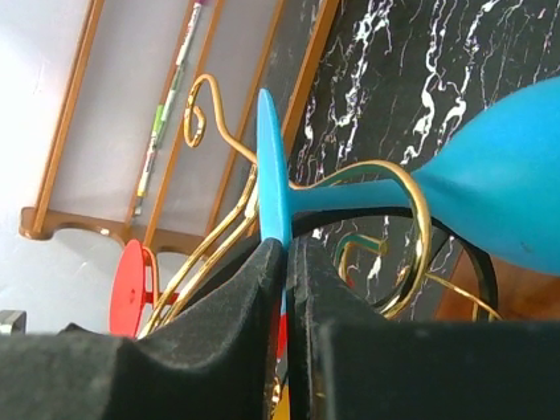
1. The spot at x=188, y=90 vs the spot at x=236, y=298: how much deeper into the scene is the first in cm? Round it.
My estimate is 67 centimeters.
2. Estimate the distance between the camera and the spot at x=13, y=204. Answer in cm. Round it.
Around 78 centimeters.
3. The spot at x=102, y=317 closer than the spot at x=408, y=191?
no
4. What's the camera's distance to the spot at x=151, y=12 in cm? Round it.
78 centimeters from the camera.
5. Please tell me the depth of the spot at x=400, y=129 as seen from the camera. Answer in cm. Round it.
55 centimeters, roughly.
